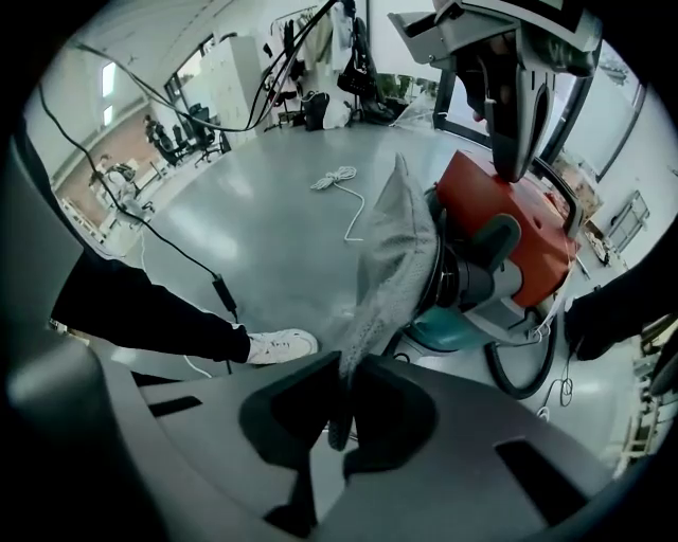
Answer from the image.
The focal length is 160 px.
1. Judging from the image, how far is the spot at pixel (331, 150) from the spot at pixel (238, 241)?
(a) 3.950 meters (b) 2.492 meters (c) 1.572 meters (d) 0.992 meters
d
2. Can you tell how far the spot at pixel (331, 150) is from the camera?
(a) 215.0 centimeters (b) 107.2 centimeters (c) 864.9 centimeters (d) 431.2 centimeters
b
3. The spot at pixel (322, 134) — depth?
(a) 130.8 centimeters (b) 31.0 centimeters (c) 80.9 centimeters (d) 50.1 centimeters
a
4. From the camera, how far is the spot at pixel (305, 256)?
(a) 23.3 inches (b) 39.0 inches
a
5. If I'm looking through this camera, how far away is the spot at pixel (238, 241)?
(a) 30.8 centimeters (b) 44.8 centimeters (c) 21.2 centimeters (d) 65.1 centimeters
d
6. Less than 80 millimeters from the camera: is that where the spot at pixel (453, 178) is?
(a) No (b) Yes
a
